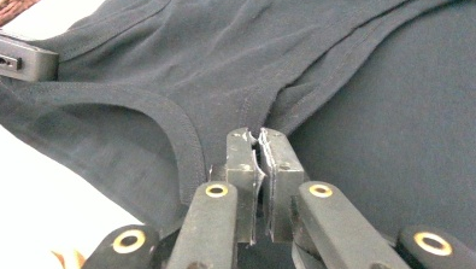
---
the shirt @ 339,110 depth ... 0.17 m
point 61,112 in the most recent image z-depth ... 0.19 m
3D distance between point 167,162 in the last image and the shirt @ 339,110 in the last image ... 0.11 m
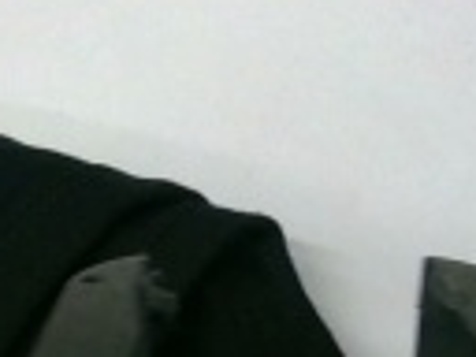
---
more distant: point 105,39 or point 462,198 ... point 105,39
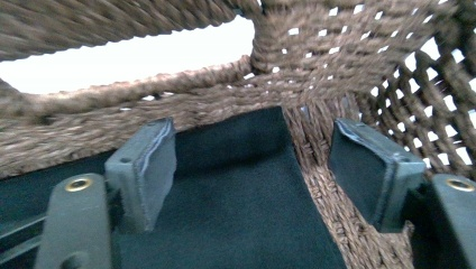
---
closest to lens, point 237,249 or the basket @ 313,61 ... the basket @ 313,61
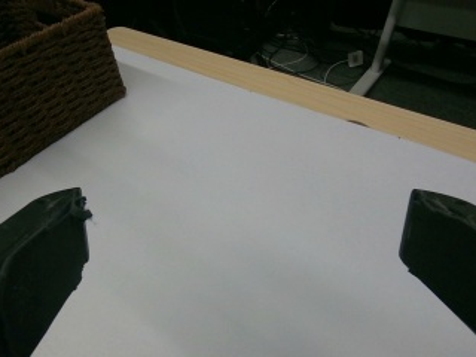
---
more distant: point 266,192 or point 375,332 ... point 266,192
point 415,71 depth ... 1.67 m
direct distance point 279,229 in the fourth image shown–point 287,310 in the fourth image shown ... 0.07 m
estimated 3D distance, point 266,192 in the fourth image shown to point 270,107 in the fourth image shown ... 0.15 m
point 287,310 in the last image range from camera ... 0.26 m
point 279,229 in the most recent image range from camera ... 0.31 m
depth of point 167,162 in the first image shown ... 0.17 m
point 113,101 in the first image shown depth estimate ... 0.18 m
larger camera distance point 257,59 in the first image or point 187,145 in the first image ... point 257,59 in the first image
